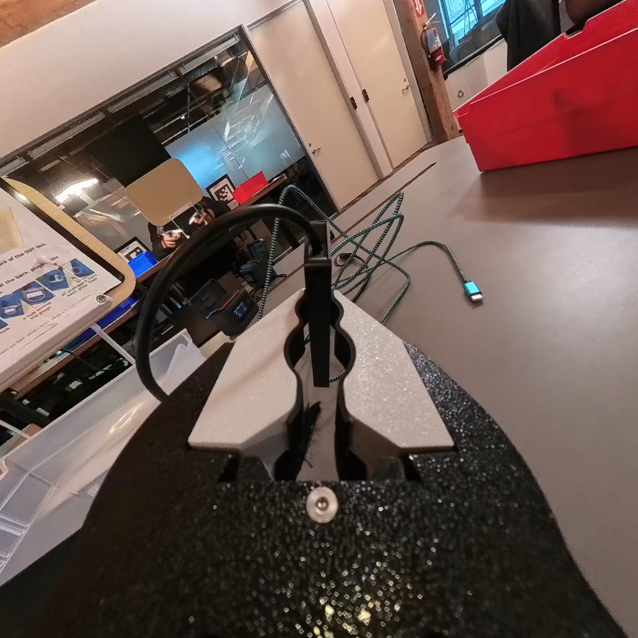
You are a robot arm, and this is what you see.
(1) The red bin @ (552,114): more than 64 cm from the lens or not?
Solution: No
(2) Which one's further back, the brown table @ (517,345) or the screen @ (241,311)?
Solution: Farther: the screen
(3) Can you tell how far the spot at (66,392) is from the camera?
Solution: About 196.7 cm.
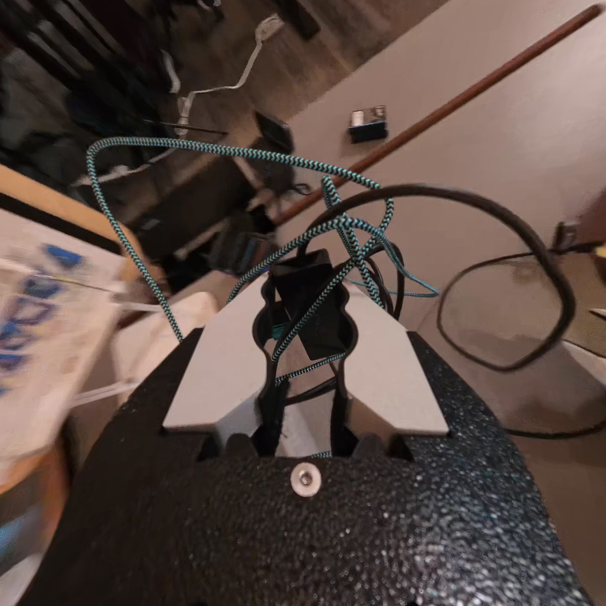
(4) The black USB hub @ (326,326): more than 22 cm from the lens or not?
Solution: No
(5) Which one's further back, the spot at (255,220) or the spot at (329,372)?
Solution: Farther: the spot at (255,220)
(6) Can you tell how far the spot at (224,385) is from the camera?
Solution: About 7.3 cm.
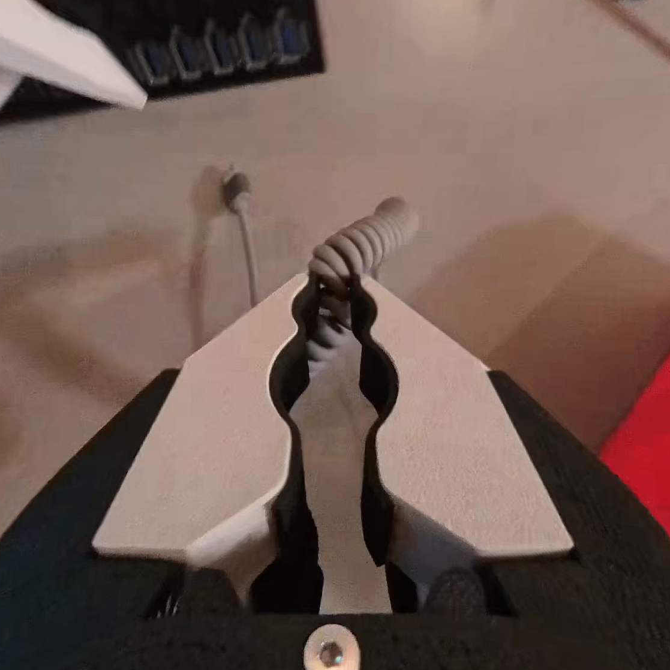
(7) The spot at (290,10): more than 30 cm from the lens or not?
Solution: No
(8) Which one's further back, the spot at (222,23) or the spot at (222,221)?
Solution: Farther: the spot at (222,221)
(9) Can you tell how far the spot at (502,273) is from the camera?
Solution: About 29.0 cm.
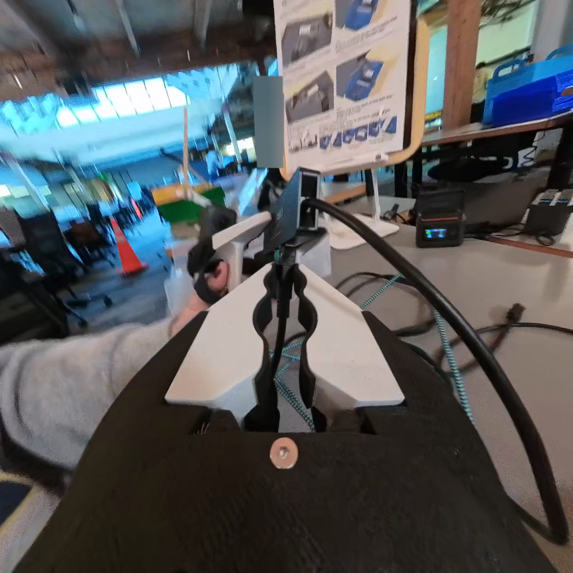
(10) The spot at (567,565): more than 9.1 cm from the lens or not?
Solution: Yes
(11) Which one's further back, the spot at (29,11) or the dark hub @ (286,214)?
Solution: Farther: the spot at (29,11)
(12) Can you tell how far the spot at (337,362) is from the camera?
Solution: About 7.4 cm.
